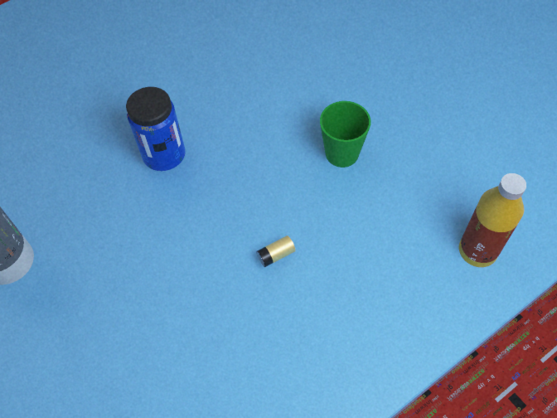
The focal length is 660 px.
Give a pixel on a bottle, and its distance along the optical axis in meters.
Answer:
(493, 221), 0.820 meters

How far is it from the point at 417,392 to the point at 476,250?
20.8 centimetres

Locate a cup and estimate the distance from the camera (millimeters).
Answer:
[344, 128], 1017 millimeters

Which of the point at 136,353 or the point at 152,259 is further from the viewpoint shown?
the point at 152,259

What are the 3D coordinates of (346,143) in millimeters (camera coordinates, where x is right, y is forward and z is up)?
(98, 945, 94)

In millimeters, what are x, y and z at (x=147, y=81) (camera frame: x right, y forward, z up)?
(-221, 1114, 216)

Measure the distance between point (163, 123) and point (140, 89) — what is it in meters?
0.061

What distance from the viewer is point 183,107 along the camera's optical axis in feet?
3.557

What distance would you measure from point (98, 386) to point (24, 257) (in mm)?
214

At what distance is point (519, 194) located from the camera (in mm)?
780

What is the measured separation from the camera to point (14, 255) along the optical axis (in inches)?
35.32

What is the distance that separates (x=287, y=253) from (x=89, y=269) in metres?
0.284

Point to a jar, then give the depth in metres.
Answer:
[156,128], 0.926 metres

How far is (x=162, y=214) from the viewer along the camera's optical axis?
3.227 ft

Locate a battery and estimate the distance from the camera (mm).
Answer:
[276, 250], 920 mm

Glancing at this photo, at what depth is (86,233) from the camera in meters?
0.971

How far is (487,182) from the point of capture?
997 mm

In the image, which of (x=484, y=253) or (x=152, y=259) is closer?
(x=484, y=253)

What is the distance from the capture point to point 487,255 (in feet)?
2.931

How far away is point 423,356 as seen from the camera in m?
0.865
